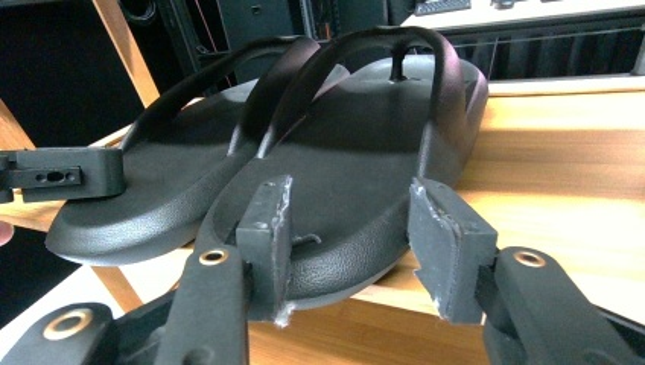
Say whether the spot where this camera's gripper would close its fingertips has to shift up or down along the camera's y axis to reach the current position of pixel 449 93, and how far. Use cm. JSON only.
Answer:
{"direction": "up", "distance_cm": 4.8}

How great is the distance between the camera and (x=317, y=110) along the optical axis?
22.7cm

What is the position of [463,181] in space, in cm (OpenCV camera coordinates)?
(7.4, 0.0, 17.3)

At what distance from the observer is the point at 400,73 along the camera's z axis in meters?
0.25

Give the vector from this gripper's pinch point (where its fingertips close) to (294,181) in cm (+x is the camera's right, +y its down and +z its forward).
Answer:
(-2.2, -0.7, 4.3)

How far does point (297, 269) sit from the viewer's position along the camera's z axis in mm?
94

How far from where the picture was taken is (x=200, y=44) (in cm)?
145.8

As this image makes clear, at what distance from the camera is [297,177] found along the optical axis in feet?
0.53

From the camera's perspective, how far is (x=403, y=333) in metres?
0.30

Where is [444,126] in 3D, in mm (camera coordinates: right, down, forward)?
(54, -24, 144)

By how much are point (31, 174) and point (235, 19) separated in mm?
1559

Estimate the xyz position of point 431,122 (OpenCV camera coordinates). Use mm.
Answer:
(46, -25, 140)

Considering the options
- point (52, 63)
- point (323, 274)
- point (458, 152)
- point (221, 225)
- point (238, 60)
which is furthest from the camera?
point (52, 63)

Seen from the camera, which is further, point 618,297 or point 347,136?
point 347,136

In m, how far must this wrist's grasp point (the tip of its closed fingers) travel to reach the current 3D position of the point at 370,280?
0.03

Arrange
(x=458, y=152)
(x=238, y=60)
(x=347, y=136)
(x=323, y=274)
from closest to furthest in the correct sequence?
1. (x=323, y=274)
2. (x=458, y=152)
3. (x=347, y=136)
4. (x=238, y=60)

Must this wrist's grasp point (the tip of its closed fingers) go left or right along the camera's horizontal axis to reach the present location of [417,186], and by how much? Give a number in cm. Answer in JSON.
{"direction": "right", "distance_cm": 1.9}

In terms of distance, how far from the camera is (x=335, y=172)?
157 millimetres

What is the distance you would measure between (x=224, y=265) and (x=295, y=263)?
1.19 inches

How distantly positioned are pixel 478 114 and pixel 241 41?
5.098 feet

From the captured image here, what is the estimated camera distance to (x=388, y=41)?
23.5cm

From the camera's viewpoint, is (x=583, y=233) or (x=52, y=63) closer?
(x=583, y=233)

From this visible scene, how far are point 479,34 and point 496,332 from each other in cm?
116.8

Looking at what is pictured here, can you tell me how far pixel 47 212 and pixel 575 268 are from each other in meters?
0.28

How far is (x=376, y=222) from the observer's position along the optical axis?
0.10 meters

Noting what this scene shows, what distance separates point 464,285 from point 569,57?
2165 millimetres

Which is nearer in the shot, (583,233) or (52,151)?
(583,233)
